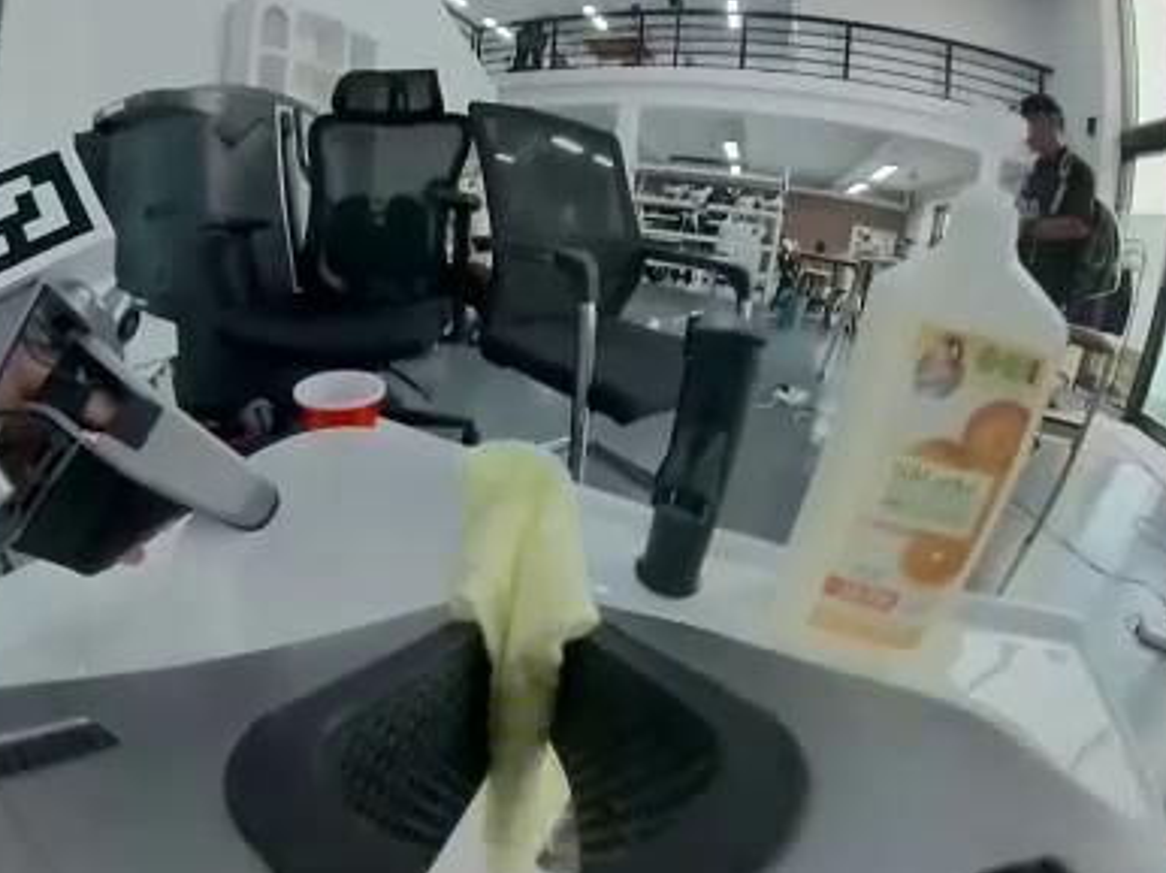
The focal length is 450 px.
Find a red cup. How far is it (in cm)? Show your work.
Position in the image: (336, 400)
Edge pixels: (297, 403), (382, 398)
Size in the image = √((382 - 297)² + (403 - 398)²) = 85 px
True size ≈ 7.0 cm
Distance from the camera = focal length × true size / size in the image = 450 × 7.0 / 85 = 37.1 cm
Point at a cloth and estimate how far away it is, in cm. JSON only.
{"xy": [524, 578], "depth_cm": 9.5}
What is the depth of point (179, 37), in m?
1.64
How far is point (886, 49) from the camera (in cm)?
371.9
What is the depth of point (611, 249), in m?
1.15
